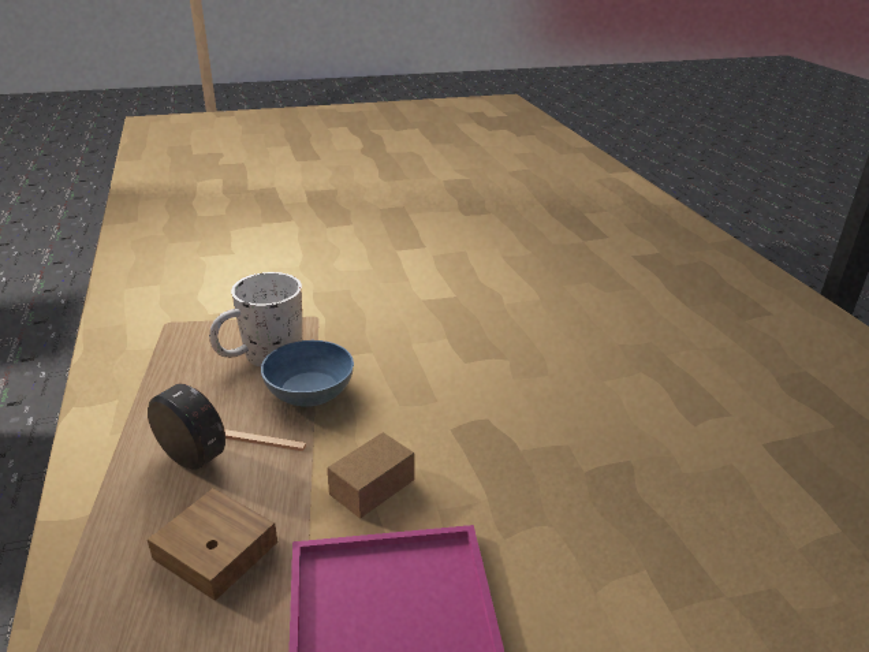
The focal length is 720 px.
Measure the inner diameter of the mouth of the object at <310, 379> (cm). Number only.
10
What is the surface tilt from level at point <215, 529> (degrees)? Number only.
0
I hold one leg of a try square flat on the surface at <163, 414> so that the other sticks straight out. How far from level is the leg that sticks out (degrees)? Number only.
0
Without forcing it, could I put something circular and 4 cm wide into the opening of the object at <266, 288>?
Yes.
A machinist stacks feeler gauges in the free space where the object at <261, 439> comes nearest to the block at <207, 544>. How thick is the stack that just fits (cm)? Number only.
9
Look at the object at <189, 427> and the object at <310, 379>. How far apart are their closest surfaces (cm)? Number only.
8
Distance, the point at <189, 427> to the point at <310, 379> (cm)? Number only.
20
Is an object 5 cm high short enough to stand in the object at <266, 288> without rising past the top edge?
Yes.
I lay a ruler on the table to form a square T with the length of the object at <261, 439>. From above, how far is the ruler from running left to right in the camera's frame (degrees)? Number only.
78
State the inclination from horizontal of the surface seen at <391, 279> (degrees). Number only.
0
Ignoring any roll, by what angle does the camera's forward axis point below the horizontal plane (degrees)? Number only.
32
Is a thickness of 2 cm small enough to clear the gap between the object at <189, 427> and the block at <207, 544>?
Yes.
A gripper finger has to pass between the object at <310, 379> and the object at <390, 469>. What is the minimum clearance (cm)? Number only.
9
